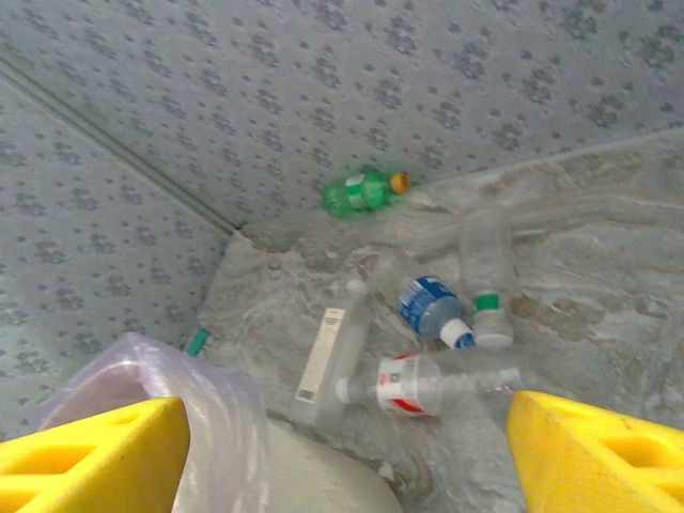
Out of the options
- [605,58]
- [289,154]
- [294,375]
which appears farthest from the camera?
[289,154]

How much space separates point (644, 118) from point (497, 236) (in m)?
0.227

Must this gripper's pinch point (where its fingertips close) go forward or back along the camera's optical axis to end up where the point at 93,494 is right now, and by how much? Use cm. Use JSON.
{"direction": "back", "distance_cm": 3.3}

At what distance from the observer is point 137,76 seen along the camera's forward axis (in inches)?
25.61

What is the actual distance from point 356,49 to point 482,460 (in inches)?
19.09

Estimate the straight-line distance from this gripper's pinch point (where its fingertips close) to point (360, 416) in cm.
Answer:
46.3

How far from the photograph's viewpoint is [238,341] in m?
0.753

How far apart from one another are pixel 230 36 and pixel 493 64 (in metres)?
0.334

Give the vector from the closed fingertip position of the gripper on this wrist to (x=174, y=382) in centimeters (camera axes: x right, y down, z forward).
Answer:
(-11.3, 4.8, 18.2)

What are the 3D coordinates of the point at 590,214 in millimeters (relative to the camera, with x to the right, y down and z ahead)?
(285, -49, 477)

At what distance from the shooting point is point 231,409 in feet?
0.889

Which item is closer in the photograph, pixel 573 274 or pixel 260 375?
pixel 573 274

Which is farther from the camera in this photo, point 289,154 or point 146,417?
point 289,154

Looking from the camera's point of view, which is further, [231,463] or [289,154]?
[289,154]

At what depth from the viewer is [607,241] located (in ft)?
1.480

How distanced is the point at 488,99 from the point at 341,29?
0.202m

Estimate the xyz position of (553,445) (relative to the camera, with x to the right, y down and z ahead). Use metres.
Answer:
(0.038, 0.034, 0.075)

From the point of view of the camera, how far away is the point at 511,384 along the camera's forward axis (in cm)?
40.3

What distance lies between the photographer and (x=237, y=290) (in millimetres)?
843

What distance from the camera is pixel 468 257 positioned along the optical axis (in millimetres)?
482

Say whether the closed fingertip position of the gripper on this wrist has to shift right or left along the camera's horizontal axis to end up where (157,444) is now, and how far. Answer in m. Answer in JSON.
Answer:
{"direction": "left", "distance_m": 0.037}

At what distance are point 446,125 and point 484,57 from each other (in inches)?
4.48

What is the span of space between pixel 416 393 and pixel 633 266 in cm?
25.7

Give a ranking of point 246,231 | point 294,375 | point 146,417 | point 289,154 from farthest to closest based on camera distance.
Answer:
1. point 246,231
2. point 289,154
3. point 294,375
4. point 146,417

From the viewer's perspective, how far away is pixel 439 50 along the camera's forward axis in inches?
19.05

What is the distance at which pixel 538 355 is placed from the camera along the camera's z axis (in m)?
0.435

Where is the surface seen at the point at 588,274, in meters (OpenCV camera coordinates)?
(0.263, 0.018, 0.446)
